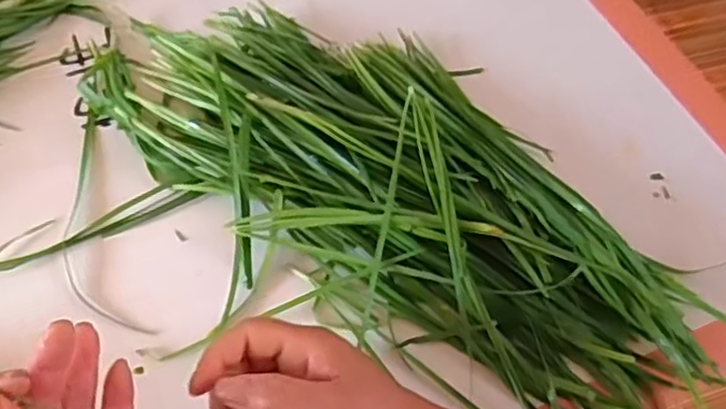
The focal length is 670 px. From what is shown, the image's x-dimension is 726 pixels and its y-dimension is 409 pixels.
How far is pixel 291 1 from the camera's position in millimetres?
581

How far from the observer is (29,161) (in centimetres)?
48.6

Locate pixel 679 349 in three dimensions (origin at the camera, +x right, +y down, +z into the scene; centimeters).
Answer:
(18.8, 8.6, 38.4)

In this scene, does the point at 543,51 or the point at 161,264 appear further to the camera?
the point at 543,51

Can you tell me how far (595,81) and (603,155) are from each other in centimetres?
5.9

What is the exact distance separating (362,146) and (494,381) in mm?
166

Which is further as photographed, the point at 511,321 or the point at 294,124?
the point at 294,124

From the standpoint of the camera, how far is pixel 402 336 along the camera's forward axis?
1.329 feet

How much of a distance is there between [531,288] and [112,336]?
0.254 metres

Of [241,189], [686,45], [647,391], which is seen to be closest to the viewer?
[647,391]

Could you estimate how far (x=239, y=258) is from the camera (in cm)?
42.9

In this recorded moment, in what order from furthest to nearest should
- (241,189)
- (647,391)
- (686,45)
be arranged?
(686,45) > (241,189) > (647,391)

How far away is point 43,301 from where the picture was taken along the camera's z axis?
16.63 inches

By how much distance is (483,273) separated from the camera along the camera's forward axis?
1.331ft

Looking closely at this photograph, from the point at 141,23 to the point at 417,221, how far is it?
29.7cm

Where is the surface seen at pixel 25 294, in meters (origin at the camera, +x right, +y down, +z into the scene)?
(-0.207, 0.056, 0.427)

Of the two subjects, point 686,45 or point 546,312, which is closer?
point 546,312

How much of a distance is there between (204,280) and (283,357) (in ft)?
0.400

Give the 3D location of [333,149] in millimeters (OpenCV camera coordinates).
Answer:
(-18, -35, 431)

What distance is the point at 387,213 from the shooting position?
0.408m

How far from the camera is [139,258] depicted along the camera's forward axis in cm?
44.3

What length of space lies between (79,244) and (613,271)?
337mm

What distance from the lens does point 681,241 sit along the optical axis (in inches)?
17.09
